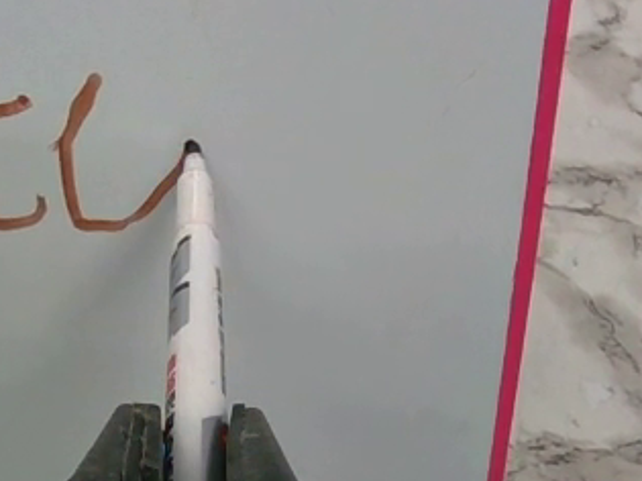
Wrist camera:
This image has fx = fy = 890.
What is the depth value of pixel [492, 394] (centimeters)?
26.9 cm.

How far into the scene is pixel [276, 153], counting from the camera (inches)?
8.1 in.

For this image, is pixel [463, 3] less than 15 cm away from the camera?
Nope.

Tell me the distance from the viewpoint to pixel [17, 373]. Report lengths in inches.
8.2 in.

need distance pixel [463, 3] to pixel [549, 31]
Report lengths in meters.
0.025 m.

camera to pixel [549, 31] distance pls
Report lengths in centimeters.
21.6 cm.

